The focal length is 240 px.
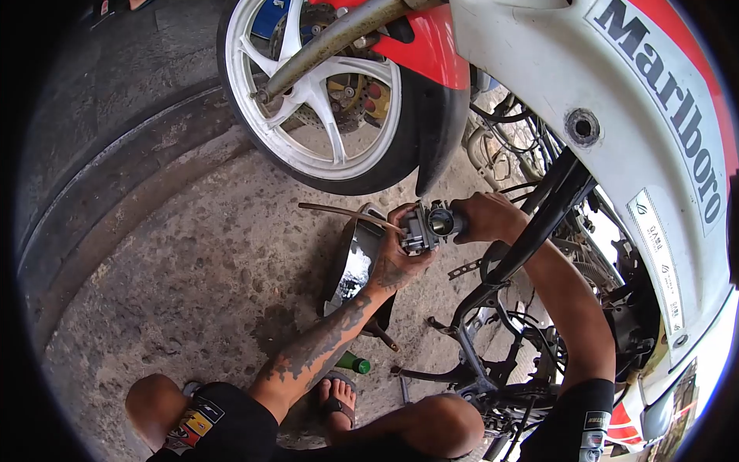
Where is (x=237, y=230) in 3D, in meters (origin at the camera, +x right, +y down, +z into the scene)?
(-0.323, -0.002, 0.524)

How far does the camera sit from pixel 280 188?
23.99 inches

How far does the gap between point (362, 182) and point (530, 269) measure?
32.5cm

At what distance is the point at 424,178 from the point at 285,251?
39.9cm

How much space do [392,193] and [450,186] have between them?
0.332 metres

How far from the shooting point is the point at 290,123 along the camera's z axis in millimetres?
688

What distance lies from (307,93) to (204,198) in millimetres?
354

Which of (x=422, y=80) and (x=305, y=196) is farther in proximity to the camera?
(x=305, y=196)

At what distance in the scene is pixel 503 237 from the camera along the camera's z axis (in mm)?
303

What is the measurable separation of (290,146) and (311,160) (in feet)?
0.241

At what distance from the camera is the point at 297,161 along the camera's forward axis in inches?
21.53

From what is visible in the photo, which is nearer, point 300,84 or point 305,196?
point 300,84

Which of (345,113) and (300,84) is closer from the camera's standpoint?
(300,84)

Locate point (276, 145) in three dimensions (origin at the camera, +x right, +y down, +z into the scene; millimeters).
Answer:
(-236, -213, 546)

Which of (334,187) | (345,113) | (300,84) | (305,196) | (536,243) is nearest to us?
(536,243)

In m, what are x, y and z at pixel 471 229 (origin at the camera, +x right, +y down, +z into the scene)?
(0.160, -0.003, 0.353)

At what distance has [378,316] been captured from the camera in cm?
58.4

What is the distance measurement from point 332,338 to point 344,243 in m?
0.302

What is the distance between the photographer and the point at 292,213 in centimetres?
61.1

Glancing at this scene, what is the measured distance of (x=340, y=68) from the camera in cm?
31.2

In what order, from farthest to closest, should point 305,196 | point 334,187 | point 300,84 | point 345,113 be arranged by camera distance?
point 305,196 > point 334,187 > point 345,113 > point 300,84

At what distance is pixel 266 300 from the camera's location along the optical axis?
525 mm

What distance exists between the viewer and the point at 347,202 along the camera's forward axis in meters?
0.710
